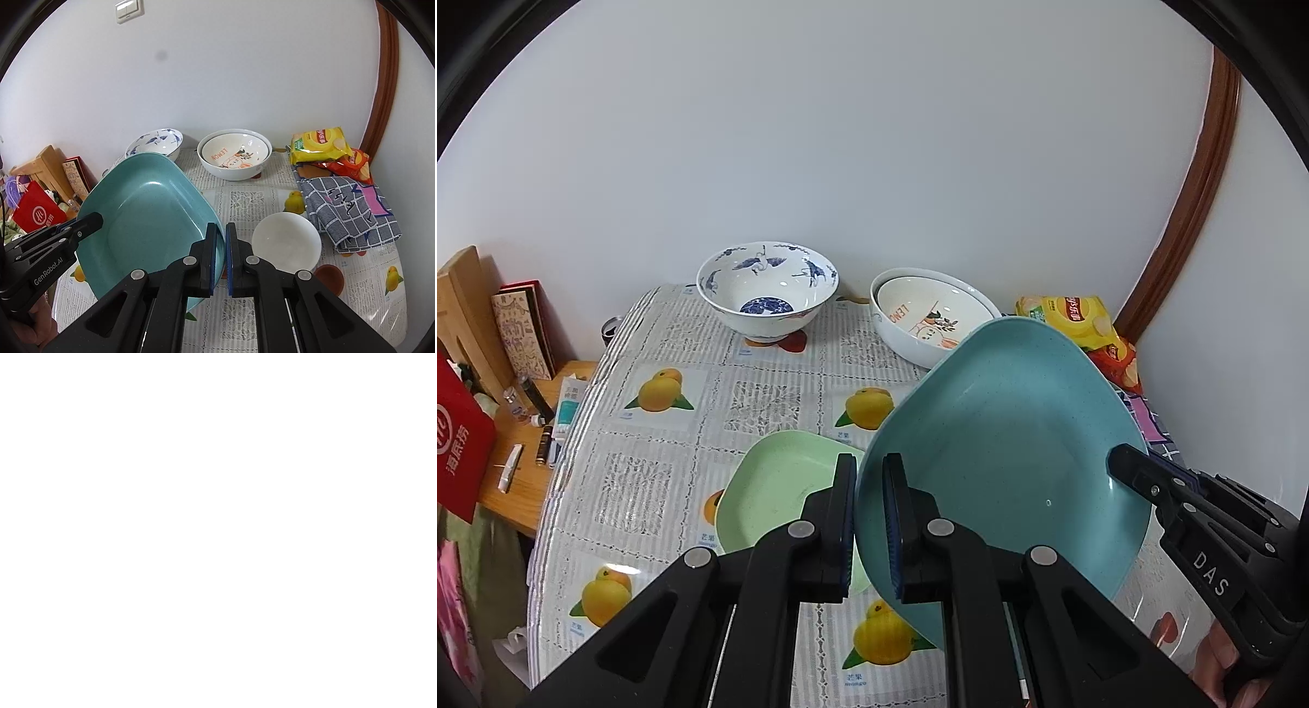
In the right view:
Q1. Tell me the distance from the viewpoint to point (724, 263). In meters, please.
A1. approximately 0.411m

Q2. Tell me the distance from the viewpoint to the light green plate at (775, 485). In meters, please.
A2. approximately 0.285m

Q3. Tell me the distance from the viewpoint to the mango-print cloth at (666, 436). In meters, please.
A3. approximately 0.300m

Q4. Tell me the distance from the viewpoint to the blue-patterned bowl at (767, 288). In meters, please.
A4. approximately 0.462m

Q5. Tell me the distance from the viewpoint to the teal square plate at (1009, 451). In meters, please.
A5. approximately 0.144m

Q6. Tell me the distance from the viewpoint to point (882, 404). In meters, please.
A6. approximately 0.383m

